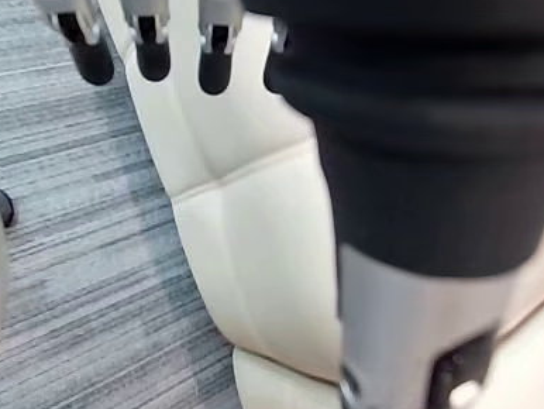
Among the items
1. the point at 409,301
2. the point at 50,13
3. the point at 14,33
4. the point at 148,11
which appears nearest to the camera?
the point at 409,301

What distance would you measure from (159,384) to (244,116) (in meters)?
0.429

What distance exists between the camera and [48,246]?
1.684 feet

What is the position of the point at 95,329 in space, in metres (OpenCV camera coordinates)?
(-0.233, 0.163, 0.541)

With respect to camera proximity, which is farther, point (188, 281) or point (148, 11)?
point (188, 281)

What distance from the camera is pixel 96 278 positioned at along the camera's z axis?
1.792 feet

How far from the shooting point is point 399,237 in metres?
0.068

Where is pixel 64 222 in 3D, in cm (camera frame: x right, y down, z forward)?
(-27.3, 2.4, 52.5)

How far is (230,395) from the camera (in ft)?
2.102

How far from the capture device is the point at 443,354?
8.0 centimetres

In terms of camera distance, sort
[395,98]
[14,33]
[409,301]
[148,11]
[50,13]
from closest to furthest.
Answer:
[395,98]
[409,301]
[50,13]
[148,11]
[14,33]

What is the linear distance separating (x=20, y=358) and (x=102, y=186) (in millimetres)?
230

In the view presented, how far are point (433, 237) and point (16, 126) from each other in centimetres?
57.1

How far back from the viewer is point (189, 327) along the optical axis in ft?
2.013

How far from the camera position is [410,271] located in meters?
0.070

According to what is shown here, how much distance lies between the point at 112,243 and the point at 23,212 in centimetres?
12.0

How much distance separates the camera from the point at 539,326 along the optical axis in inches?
14.80

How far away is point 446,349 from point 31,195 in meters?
0.545

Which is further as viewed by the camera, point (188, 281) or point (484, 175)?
point (188, 281)

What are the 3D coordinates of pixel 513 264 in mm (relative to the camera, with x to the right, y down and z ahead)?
(36, 9, 70)

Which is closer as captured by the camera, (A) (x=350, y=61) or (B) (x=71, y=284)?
(A) (x=350, y=61)

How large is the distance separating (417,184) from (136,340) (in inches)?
22.85

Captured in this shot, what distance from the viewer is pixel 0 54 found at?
1.627ft
